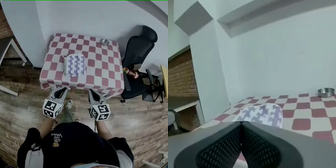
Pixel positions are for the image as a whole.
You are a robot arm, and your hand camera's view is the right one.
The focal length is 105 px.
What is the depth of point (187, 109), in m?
1.606
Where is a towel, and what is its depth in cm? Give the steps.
Position in the image: (261, 113)
Edges: (241, 109), (282, 116)
Apparent size = √((282 - 241)² + (116 - 109)²) = 42 px
Physical size ≈ 15.8 cm
Depth = focal length × physical size / apparent size = 105 × 15.8 / 42 = 39.5 cm
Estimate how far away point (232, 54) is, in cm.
95.7
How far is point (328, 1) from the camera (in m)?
0.533
